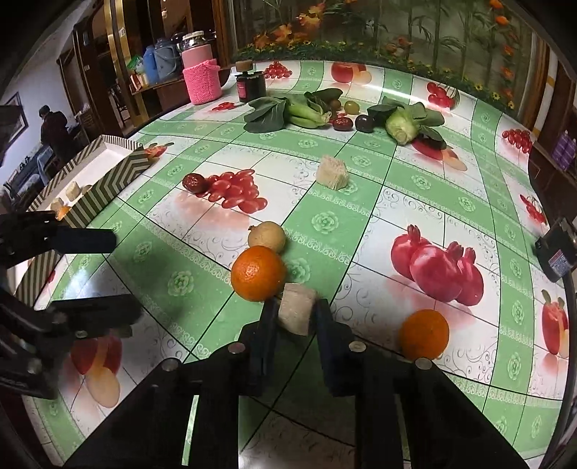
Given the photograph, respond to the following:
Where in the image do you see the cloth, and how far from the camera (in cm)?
[360, 231], 16.3 cm

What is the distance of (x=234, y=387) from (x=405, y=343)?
0.09 meters

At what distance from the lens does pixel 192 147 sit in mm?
259

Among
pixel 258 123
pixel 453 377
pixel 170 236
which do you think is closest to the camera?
pixel 453 377

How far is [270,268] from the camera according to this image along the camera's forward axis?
11.7 centimetres

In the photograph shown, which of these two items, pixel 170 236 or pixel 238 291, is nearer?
pixel 238 291

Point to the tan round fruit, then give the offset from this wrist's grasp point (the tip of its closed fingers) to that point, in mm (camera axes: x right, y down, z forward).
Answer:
[267,236], offset (-18, -44, 7)

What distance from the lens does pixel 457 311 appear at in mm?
121

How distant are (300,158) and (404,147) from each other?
145 millimetres

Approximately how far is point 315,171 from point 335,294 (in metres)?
0.13

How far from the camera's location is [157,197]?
0.20 metres

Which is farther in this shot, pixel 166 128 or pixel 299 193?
pixel 166 128

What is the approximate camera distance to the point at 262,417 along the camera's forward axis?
0.302ft

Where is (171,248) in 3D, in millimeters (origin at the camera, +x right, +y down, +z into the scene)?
(-100, 0, 160)

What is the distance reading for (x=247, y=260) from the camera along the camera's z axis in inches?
4.62

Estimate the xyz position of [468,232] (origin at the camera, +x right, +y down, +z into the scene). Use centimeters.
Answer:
(16.3, -1.5, 16.1)

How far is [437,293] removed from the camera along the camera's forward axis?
130mm

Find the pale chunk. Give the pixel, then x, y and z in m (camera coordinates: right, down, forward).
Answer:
[297,312], at (0.002, 0.032, 0.107)

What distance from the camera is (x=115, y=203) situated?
0.20m

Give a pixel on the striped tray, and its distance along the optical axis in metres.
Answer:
(111,180), 0.196 metres

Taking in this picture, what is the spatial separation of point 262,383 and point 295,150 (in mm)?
230
